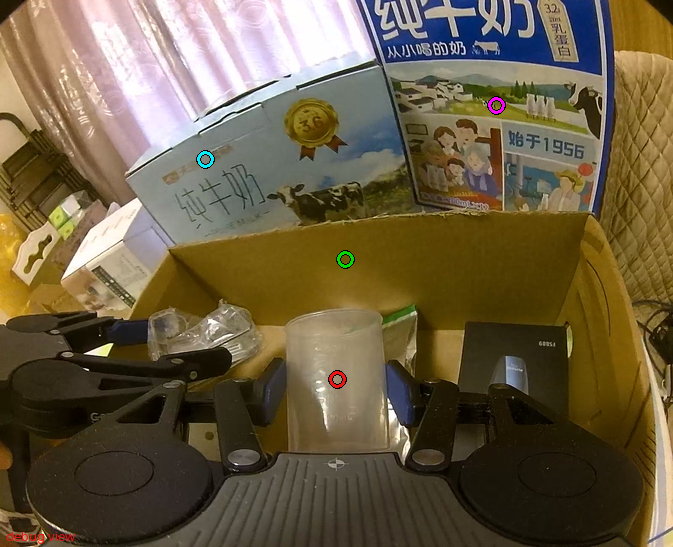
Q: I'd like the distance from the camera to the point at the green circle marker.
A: 21.8 cm.
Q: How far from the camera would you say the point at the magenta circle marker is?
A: 21.7 cm.
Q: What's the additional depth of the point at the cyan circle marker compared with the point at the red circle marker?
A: 13.1 cm.
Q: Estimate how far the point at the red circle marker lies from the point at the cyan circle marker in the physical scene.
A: 23.9 cm.
